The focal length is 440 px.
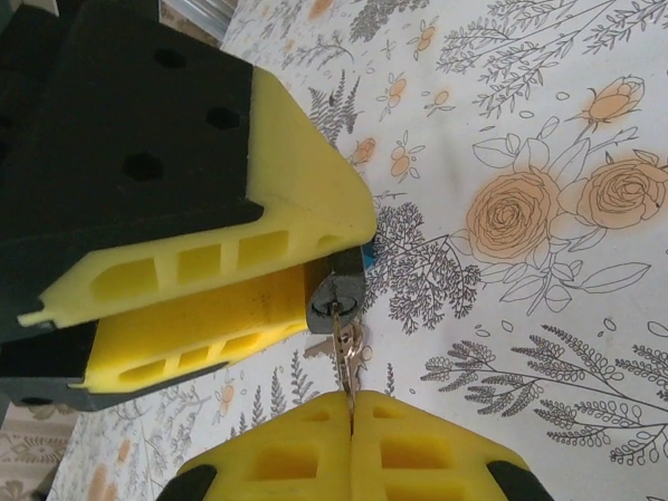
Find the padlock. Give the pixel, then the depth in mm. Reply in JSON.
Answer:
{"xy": [333, 298], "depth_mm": 101}

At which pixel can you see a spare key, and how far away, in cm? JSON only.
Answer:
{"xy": [323, 347], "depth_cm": 23.3}

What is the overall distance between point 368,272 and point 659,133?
0.446 feet

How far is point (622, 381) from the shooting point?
0.418 feet

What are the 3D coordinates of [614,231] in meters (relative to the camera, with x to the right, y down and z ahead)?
(0.095, -0.006, 0.144)

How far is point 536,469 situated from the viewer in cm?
13.7

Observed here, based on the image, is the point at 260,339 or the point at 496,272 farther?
the point at 496,272

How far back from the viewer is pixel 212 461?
66mm

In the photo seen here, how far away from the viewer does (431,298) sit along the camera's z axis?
0.629ft

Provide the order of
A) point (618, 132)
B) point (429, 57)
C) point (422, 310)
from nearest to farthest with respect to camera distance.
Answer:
point (618, 132), point (422, 310), point (429, 57)

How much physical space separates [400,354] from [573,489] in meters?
0.08

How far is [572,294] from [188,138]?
135 mm

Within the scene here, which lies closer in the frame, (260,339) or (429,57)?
(260,339)

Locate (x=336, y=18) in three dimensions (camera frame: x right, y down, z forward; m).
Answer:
(0.002, -0.199, 0.371)

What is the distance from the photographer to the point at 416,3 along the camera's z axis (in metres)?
0.29

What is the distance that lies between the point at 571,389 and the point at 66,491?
1.716 feet

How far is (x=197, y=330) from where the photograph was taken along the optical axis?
101 millimetres

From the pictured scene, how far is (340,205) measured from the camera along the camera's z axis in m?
0.09

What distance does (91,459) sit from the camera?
0.44 meters
